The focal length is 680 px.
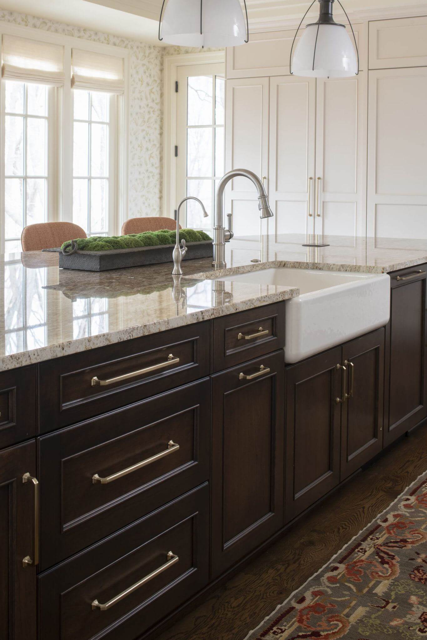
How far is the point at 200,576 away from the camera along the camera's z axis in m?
1.76

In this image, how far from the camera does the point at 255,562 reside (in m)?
2.09

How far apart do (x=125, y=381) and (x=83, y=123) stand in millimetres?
4721

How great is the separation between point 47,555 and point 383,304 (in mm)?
1707

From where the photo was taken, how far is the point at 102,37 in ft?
18.6

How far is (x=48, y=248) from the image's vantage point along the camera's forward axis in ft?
10.3

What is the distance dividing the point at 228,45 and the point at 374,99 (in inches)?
116

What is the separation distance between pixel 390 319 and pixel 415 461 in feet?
2.12

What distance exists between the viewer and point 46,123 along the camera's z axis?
5418mm

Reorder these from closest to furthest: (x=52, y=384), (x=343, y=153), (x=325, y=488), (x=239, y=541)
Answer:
(x=52, y=384)
(x=239, y=541)
(x=325, y=488)
(x=343, y=153)

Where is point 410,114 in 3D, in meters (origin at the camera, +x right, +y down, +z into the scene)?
(1.38, -1.44, 4.78)

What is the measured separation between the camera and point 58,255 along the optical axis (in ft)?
9.57

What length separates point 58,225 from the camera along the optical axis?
3369 mm

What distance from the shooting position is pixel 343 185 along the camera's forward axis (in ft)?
16.8

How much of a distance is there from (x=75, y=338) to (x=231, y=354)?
0.59 m

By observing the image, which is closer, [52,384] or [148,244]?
[52,384]

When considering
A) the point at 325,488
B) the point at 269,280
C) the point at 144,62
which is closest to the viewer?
the point at 325,488

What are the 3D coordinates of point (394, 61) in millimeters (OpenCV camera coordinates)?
(1263, -1799, 4750)

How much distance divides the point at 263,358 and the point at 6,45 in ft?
13.1

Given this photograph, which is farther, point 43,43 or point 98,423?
point 43,43

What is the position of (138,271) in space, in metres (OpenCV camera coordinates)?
(-0.26, -0.17, 2.39)

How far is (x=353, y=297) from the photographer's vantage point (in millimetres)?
2354
